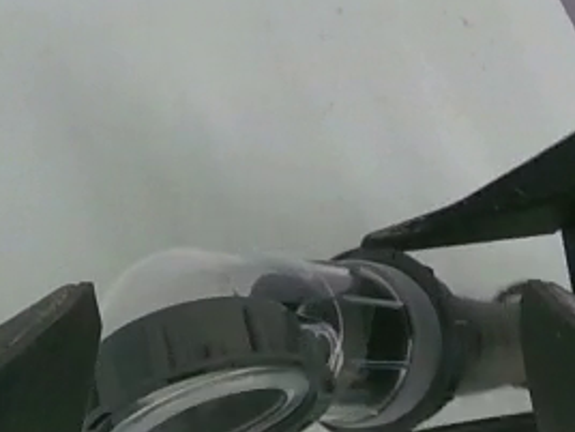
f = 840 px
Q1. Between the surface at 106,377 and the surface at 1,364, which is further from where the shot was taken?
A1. the surface at 106,377

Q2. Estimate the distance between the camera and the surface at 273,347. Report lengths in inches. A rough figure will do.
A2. 8 in

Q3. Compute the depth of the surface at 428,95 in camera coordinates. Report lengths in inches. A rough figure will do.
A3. 26 in

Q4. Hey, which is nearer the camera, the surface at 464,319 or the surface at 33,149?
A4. the surface at 464,319

